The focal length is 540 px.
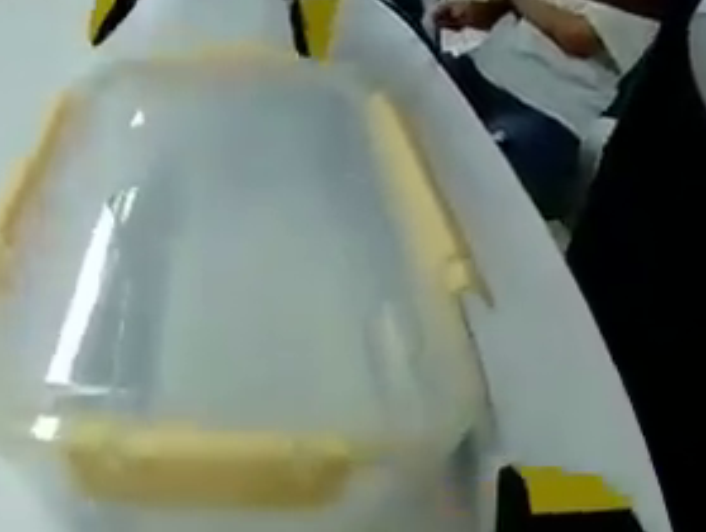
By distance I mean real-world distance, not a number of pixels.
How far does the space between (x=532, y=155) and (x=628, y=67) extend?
0.360 metres

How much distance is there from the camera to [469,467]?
196 millimetres

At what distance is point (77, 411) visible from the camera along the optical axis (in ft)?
0.585

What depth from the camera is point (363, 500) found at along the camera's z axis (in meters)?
0.179

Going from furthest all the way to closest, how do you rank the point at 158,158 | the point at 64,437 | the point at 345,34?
the point at 345,34, the point at 158,158, the point at 64,437

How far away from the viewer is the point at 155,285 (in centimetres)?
23.1

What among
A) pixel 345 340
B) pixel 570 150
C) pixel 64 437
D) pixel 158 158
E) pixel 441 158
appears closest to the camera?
pixel 64 437

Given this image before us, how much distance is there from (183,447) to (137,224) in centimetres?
18.4

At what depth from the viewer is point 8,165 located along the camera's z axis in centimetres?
27.4

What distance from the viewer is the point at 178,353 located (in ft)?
0.682

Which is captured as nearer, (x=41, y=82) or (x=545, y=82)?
(x=41, y=82)

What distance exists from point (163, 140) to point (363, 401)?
0.211 metres

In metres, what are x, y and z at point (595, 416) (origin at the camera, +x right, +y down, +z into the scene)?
(0.116, 0.068, 0.222)

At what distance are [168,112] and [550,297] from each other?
0.271m

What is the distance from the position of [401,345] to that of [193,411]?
0.306 ft

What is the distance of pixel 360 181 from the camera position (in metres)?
0.318

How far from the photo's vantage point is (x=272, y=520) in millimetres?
167

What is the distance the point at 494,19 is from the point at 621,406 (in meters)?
1.089

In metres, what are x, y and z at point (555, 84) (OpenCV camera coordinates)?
(0.414, -0.335, 0.955)

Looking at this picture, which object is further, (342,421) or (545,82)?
(545,82)

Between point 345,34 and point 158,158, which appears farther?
point 345,34

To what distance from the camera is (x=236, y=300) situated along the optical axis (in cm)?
23.5

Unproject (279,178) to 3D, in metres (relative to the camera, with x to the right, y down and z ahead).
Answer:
(-0.042, -0.051, 0.306)
